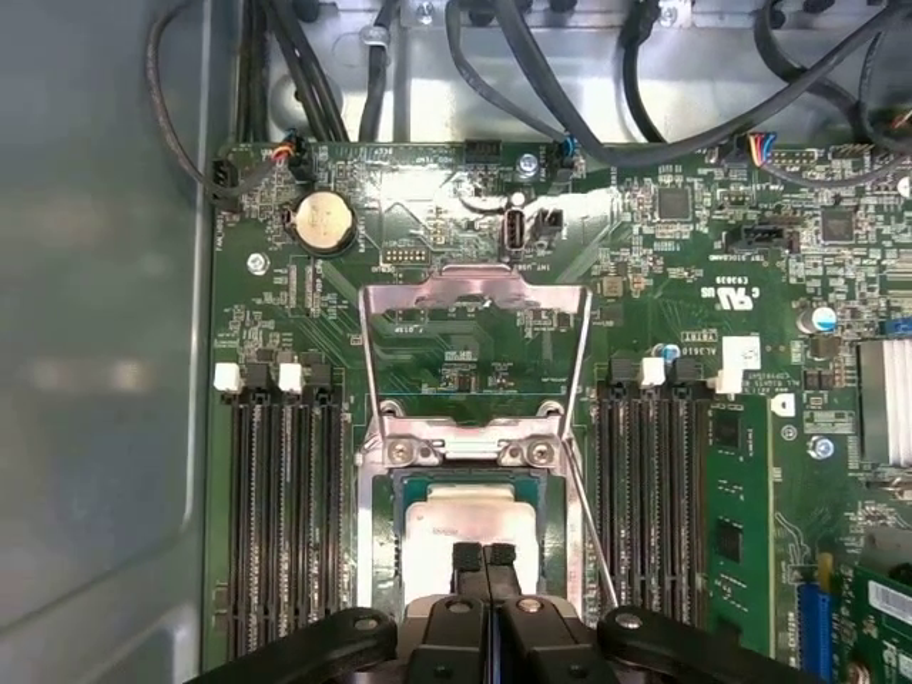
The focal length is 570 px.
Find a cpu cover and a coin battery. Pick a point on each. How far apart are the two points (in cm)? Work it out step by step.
Cpu cover: pixel (425, 295), depth ≈ 18.7 cm
Coin battery: pixel (324, 220), depth ≈ 19.3 cm
Offset in the image plane ≈ 4.4 cm
Depth offset = 19.3 - 18.7 = 0.6 cm
Distance = sqrt(offset in the image plane^2 + depth offset^2) = sqrt(4.4^2 + 0.6^2) = 4.4 cm
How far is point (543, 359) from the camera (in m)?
0.20
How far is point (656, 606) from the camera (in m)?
0.19
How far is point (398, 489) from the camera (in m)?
0.19
